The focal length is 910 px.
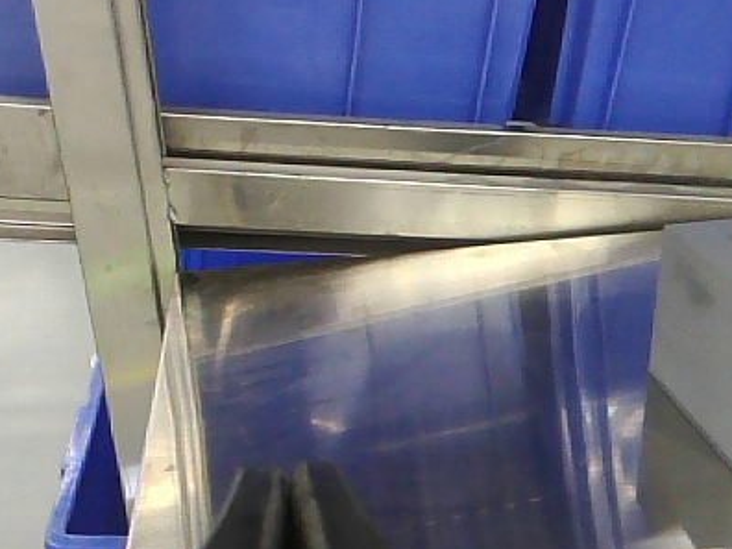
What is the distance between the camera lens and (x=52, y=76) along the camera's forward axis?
0.563 meters

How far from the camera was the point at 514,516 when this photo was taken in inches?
14.33

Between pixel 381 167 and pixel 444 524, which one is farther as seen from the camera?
pixel 381 167

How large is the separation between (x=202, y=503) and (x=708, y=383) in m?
0.224

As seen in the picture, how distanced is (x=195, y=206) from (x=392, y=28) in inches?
8.09

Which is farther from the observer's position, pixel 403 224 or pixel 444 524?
pixel 403 224

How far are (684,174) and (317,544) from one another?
0.660 meters

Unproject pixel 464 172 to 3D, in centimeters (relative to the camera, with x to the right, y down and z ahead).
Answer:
(7.0, -7.3, 66.6)

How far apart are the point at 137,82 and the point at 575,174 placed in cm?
32.3

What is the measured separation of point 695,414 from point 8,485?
4.827ft

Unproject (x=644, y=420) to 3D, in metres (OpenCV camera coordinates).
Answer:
(0.126, 0.067, 0.430)

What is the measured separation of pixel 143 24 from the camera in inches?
22.47

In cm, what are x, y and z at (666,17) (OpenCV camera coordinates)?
(22.0, -19.0, 70.9)

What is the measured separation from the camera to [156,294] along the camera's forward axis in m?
0.619

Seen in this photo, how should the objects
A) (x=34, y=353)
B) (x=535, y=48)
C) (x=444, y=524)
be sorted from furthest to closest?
(x=34, y=353) > (x=535, y=48) > (x=444, y=524)

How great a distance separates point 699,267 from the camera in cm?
41.9

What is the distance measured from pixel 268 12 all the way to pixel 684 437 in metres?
0.420

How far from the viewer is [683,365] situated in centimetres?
43.1

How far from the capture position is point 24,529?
4.934 feet

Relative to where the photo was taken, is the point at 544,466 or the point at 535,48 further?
the point at 535,48

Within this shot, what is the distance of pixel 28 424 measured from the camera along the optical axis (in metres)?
1.791

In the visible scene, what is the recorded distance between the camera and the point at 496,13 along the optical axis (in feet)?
2.285

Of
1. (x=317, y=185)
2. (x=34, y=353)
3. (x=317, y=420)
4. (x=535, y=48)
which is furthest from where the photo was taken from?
(x=34, y=353)
